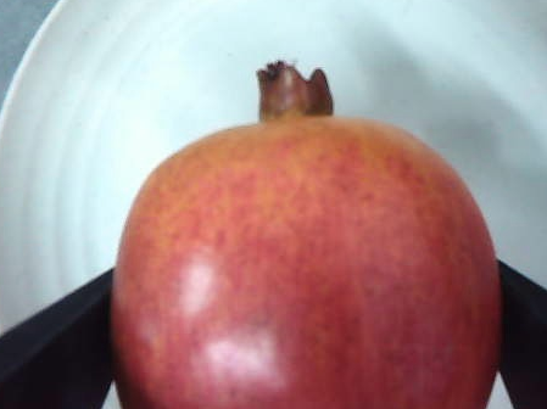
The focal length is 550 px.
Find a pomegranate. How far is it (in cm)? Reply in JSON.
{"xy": [305, 291], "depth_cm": 7.8}
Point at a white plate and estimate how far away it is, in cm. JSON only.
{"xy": [462, 21], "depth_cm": 16.6}
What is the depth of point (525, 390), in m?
0.104
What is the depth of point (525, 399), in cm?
10.4
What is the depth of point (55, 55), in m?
0.173
